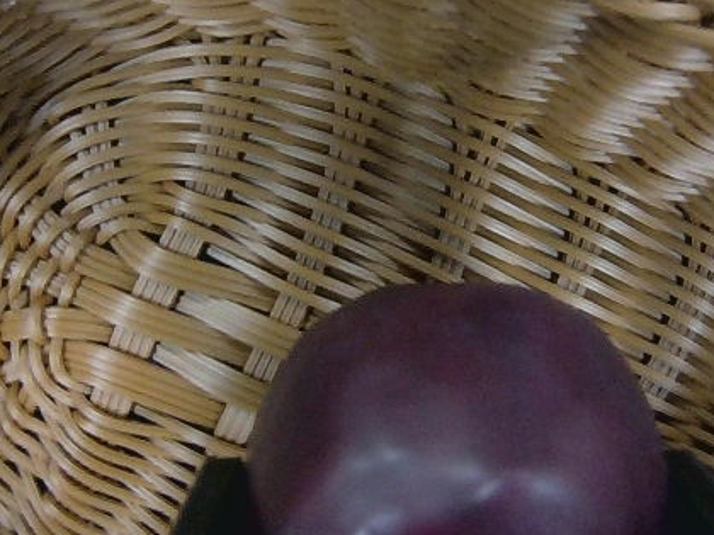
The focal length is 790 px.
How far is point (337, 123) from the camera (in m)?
0.20
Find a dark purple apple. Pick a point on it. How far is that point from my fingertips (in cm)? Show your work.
Where the fingertips would meet: at (444, 483), depth ≈ 16.0 cm
Dark purple apple: at (456, 445), depth ≈ 13.0 cm
Ahead = object depth - fingertip depth = 13.0 - 16.0 = -3.0 cm
Right of the fingertips ≈ 0.0 cm
Down from the fingertips ≈ -1.7 cm
Total distance = √(ahead² + right² + down²) = √((-3.0)² + 0.0² + (-1.7)²) = 3.4 cm
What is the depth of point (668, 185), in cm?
19.6
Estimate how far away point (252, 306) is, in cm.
20.8
